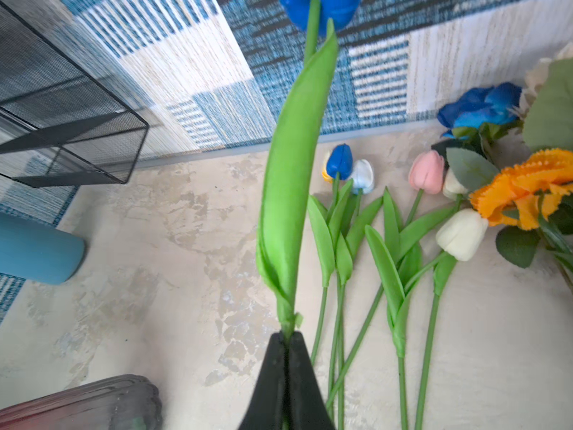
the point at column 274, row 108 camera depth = 409 millimetres
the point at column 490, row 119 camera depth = 256 millimetres
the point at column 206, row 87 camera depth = 399 millimetres
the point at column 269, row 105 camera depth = 405 millimetres
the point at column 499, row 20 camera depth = 253 millimetres
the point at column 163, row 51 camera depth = 357 millimetres
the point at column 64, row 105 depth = 489 millimetres
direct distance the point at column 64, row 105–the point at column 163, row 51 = 300 millimetres
